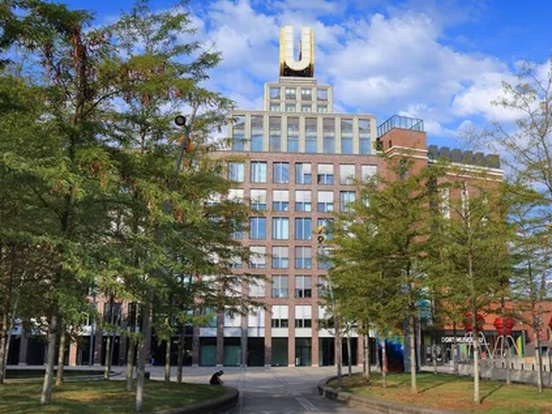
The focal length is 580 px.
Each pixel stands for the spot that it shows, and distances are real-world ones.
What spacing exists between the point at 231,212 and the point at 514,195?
11.4m

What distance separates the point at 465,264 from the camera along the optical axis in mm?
19891

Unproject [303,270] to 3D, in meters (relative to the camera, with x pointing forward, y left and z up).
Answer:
(65.39, -3.11, -7.22)

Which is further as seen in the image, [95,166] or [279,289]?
[279,289]

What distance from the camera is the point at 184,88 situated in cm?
1420

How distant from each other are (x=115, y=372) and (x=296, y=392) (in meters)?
18.5

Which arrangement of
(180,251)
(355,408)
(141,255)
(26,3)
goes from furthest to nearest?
1. (355,408)
2. (180,251)
3. (141,255)
4. (26,3)

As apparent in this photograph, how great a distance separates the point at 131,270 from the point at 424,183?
551 inches

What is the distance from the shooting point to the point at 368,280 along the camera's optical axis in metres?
21.3

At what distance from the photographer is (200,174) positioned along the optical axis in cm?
2038

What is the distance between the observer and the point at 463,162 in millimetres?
20849

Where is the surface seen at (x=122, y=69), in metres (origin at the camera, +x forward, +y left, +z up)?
(13.47, 3.49, 3.11)

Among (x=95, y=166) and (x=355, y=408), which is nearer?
(x=95, y=166)

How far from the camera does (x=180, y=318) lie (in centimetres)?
1610

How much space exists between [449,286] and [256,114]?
56.4m

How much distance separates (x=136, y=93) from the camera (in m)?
13.7

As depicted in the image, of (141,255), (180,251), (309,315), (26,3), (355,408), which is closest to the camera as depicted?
(26,3)

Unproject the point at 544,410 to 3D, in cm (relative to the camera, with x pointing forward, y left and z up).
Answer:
(1483, -706, -534)

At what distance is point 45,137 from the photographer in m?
13.1

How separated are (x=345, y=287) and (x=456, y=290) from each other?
5.67m

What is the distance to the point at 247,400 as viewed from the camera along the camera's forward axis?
77.7 ft

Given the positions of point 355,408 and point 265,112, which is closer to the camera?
point 355,408

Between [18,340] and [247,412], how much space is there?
52.9 meters
